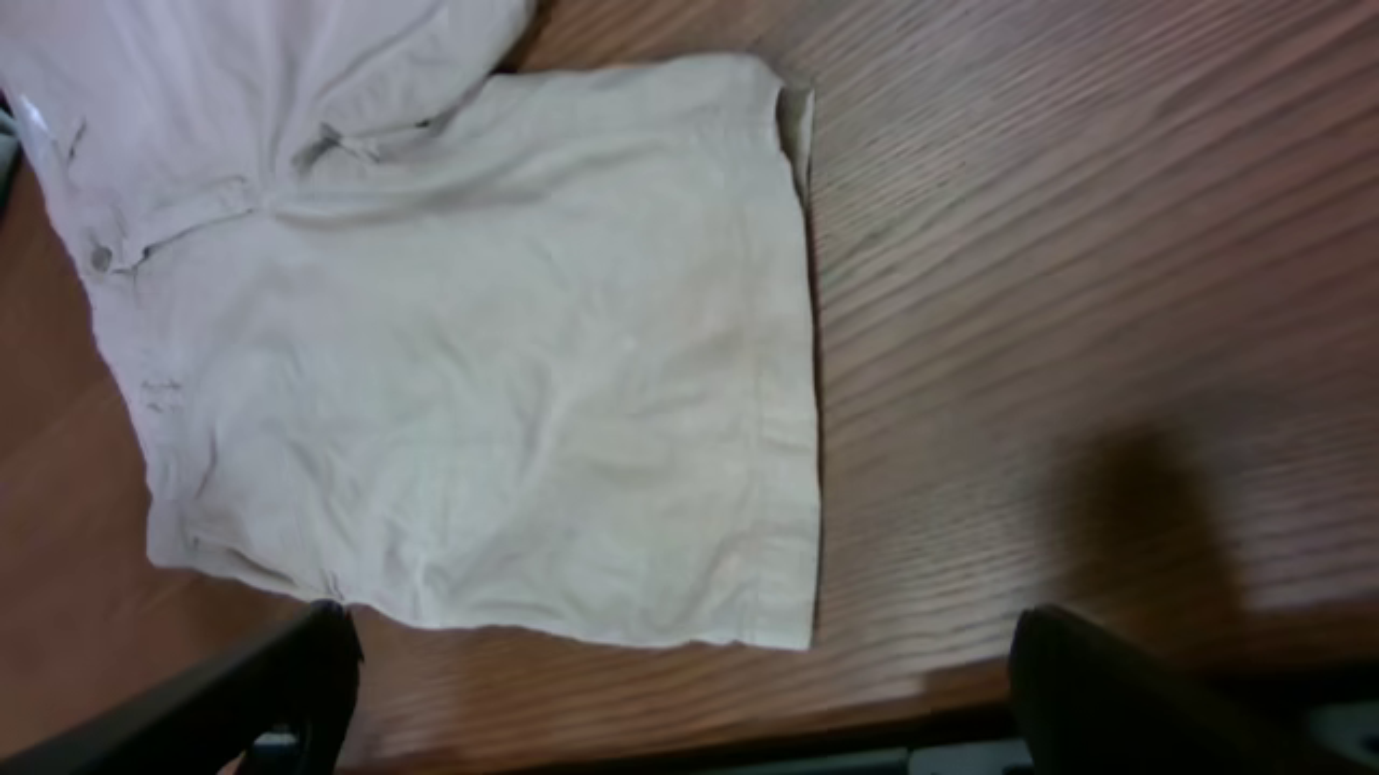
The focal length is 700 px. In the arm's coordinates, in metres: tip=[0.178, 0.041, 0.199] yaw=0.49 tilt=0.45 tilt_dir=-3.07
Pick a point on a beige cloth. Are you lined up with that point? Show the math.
Beige cloth: at (442, 276)
Going straight down, the gripper lands at: (895, 353)
Error right in the picture ≈ -0.235 m
Error up in the picture ≈ 0.021 m
Picture right, in the arm's axes = (cos(yaw), sin(yaw)) = (cos(0.49), sin(0.49)) = (0.882, 0.471)
Picture up, in the arm's axes = (-sin(yaw), cos(yaw)) = (-0.471, 0.882)
Move = error right * picture right + error up * picture up = -0.235 * (0.882, 0.471) + 0.021 * (-0.471, 0.882) = (-0.217, -0.092) m
Target = tip + move = (0.178, 0.041) + (-0.217, -0.092) = (-0.039, -0.051) m
Length of the move = sqrt((-0.217)^2 + (-0.092)^2) = 0.236 m
Lined up (within 0.02 m)? 0.236 >= 0.02, so no
